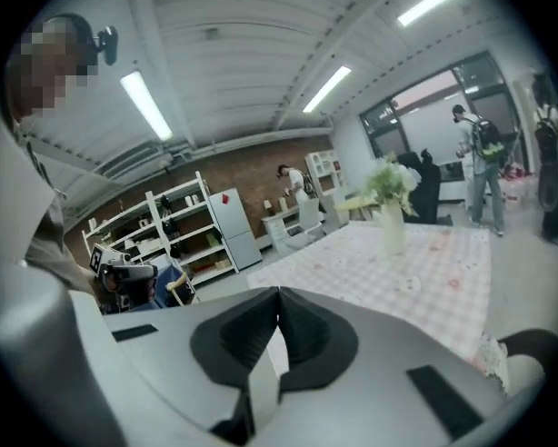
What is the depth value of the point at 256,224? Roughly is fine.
roughly 321cm

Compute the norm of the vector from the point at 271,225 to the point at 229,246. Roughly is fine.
roughly 91cm

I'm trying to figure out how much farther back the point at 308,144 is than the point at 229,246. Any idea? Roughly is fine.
roughly 115cm

